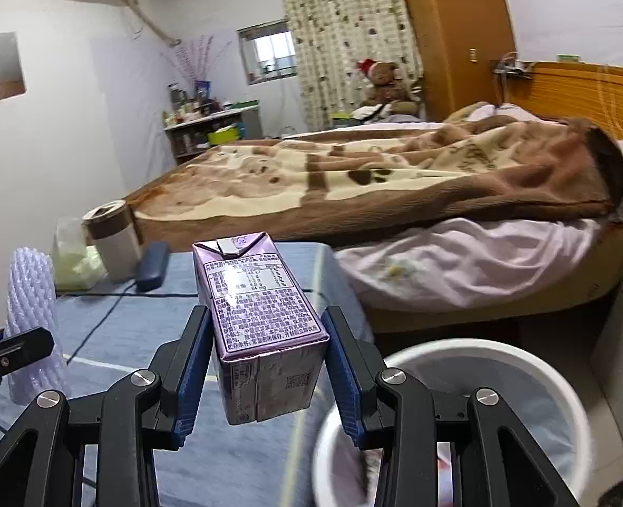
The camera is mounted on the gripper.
Work out how far the purple drink carton located at (264, 317) is from the camera's viewpoint. (Unit: inches) Return JSON.
Answer: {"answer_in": 4.1}
Depth to the surface at (79, 141), please. (Unit: inches) Return JSON.
Answer: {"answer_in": 55.8}
In terms of distance to the camera, which is greater: the surface at (385, 393) or the surface at (214, 493)? Return JSON.
Answer: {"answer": "surface at (214, 493)"}
how far is the purple drink carton located at (264, 317) from the surface at (444, 111) in real life
(Unit: inches) Return JSON.
Answer: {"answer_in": 87.9}
